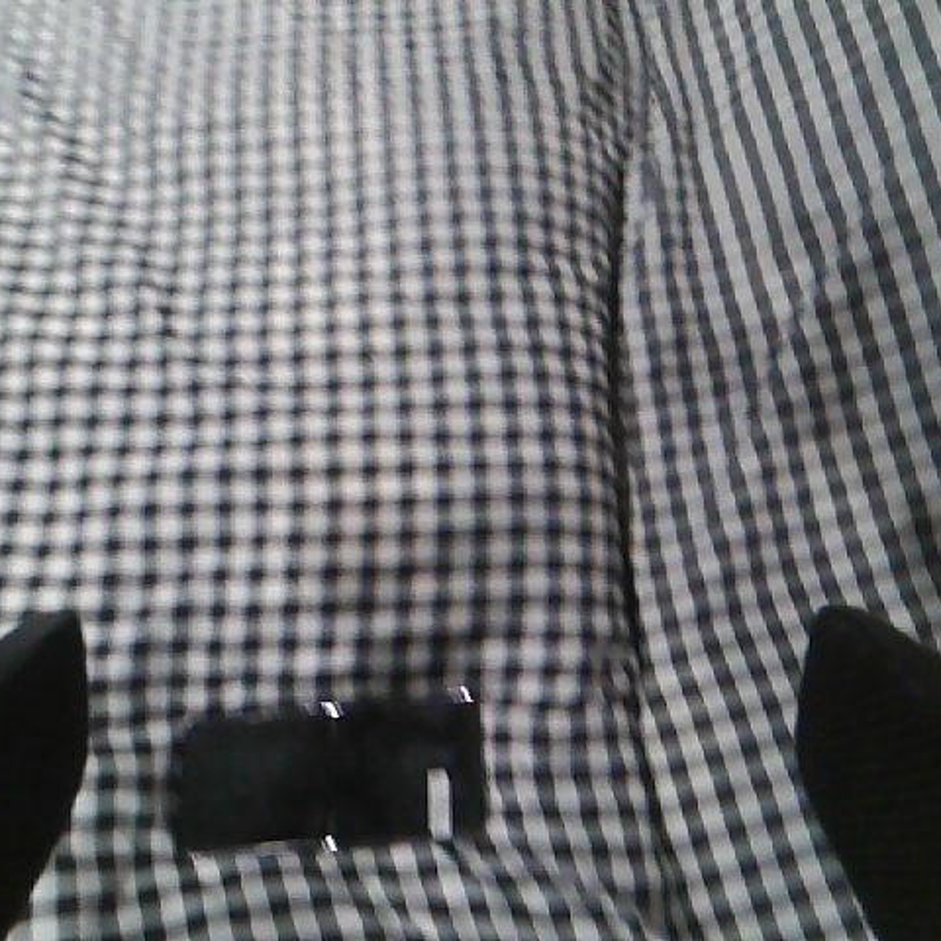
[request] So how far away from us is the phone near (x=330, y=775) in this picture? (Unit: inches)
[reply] 20.3 inches.
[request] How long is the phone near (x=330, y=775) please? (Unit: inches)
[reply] 6.5 inches.
